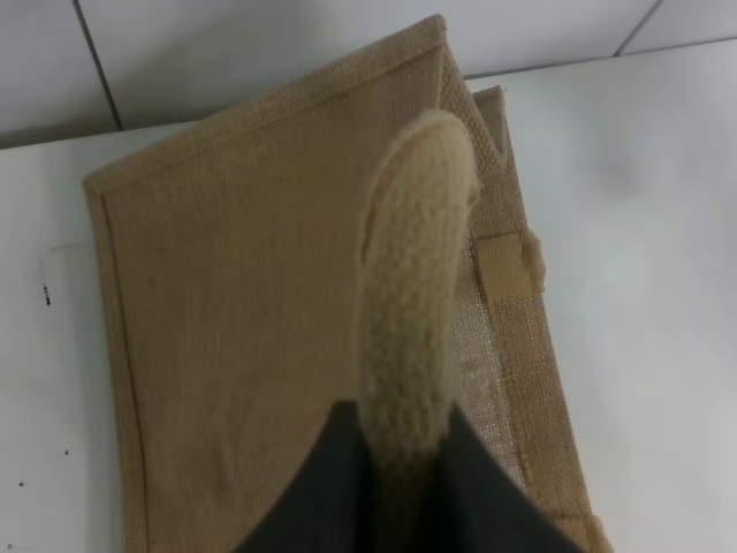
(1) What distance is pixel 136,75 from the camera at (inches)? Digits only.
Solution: 19.3
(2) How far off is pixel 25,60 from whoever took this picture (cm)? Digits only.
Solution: 45.0
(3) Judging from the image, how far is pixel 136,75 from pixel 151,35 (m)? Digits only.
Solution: 0.047
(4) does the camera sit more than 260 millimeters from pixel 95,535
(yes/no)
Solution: yes
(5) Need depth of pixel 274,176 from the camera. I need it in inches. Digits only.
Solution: 16.7
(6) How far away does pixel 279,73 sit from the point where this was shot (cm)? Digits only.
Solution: 52.2
